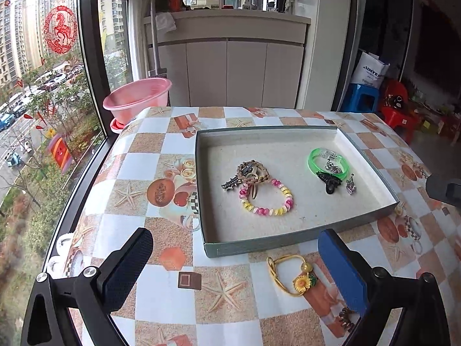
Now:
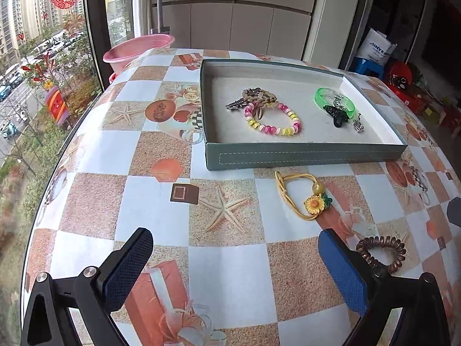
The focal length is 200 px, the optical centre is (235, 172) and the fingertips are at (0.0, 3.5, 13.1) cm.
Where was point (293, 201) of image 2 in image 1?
[282, 283]
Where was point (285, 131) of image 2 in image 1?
[278, 211]
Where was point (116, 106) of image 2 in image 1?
[119, 185]
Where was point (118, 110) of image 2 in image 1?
[121, 190]
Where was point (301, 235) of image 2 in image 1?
[289, 309]
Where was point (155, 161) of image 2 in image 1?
[161, 250]
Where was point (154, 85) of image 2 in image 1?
[152, 159]
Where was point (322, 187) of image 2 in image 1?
[309, 266]
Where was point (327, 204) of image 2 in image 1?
[313, 283]
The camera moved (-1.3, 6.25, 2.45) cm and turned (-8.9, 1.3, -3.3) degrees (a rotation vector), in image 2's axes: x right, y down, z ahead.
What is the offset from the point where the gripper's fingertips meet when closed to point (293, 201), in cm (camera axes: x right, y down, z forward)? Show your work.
Match in image 1: (282, 283)
Lens distortion: too large to triangulate
Depth by eye: about 18.1 cm
Right of the camera: about 5.5 cm
Down from the camera: about 2.7 cm
From the fingertips = (right, down, depth) - fingertips = (5.5, 2.7, 18.1) - (0.0, 3.5, 13.1) = (5.5, -0.8, 5.0) cm
Between the fingers? no
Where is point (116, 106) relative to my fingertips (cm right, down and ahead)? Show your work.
Match in image 1: (119, 185)
Lens distortion: too large to triangulate
Depth by eye: about 23.6 cm
Right of the camera: about -16.9 cm
Down from the camera: about -9.4 cm
From the fingertips = (right, down, depth) - fingertips = (-16.9, -9.4, 23.6) - (0.0, 3.5, 13.1) = (-16.9, -12.9, 10.5) cm
Between the fingers? no
